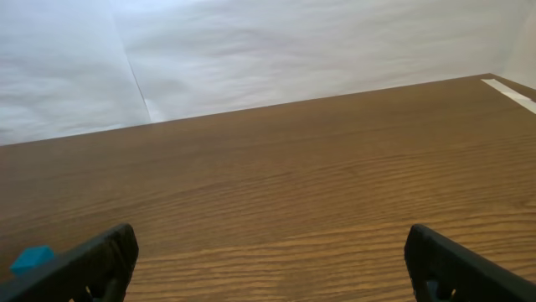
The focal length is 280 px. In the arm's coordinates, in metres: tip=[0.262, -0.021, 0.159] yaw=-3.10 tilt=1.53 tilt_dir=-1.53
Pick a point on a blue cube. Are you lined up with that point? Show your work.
Blue cube: at (31, 257)
Where the gripper would land, going straight down: below the image
Gap right in the image ≈ -0.284 m
Gap up in the image ≈ 0.127 m
Image right, in the arm's axes = (cos(yaw), sin(yaw)) = (cos(-3.10), sin(-3.10)) = (-0.999, -0.042)
Image up, in the arm's axes = (-sin(yaw), cos(yaw)) = (0.042, -0.999)
Move = gap right × image right + gap up × image up = -0.284 × (-0.999, -0.042) + 0.127 × (0.042, -0.999) = (0.289, -0.115) m
Target = tip + move = (0.262, -0.021) + (0.289, -0.115) = (0.551, -0.136) m
Length of the move = √(0.289² + (-0.115)²) = 0.311 m
Lined up (within 0.02 m)? 0.311 ≥ 0.02, so no
